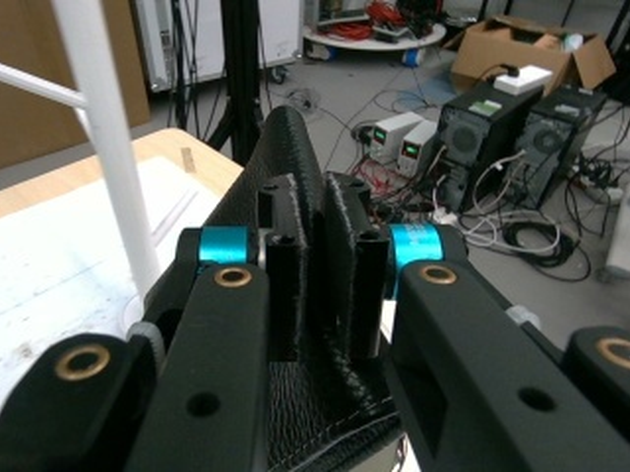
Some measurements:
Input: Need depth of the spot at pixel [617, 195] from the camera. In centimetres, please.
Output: 160.8 cm
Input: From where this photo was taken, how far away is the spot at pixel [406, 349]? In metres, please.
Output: 0.079 m
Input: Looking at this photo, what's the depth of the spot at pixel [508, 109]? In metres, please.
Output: 1.359 m
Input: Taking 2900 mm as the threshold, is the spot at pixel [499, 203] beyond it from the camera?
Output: No
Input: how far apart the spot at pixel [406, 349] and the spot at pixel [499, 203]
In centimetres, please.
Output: 159.0 cm
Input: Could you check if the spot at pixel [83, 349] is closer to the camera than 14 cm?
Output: Yes
